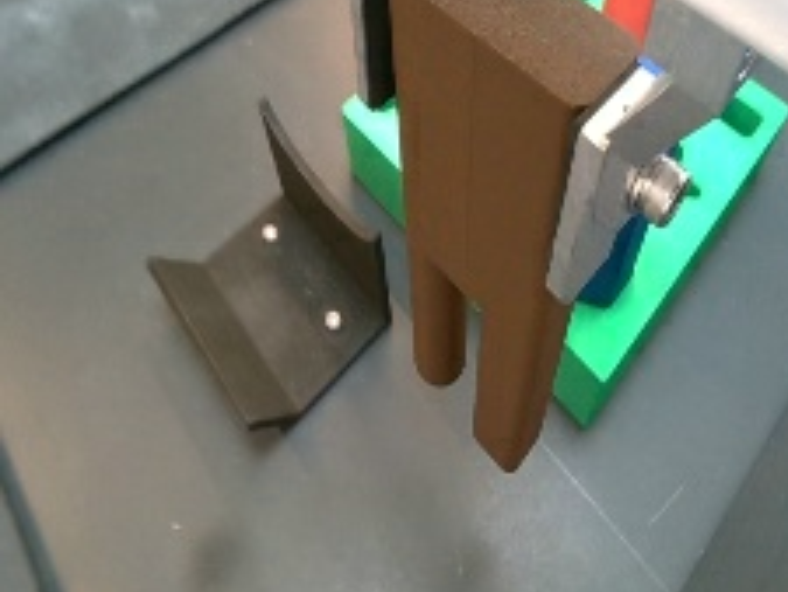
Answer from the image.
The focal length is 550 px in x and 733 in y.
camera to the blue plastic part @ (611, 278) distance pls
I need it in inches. 11.9
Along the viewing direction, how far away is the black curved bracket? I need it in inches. 14.9
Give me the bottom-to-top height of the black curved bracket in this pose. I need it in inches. 2.3
